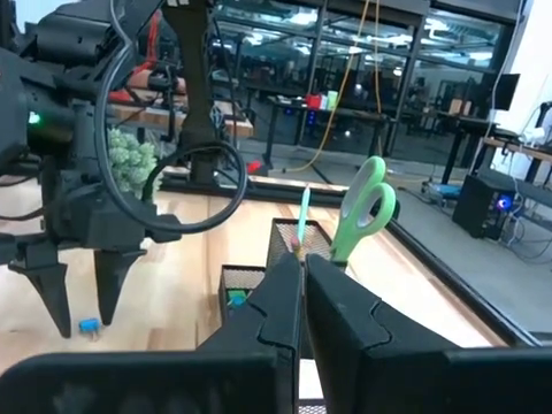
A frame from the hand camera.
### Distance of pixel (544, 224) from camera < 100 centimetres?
no

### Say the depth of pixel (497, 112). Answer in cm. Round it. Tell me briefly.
Pixel (497, 112) sits 368 centimetres from the camera.

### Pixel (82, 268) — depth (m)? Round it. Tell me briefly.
The camera is separated from pixel (82, 268) by 0.44 metres.

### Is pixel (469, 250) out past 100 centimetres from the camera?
yes

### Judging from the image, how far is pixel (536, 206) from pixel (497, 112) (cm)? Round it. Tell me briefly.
As the crow flies, pixel (536, 206) to pixel (497, 112) is 100 centimetres.

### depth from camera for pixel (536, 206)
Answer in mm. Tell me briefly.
In camera coordinates, pixel (536, 206) has a depth of 3401 millimetres.

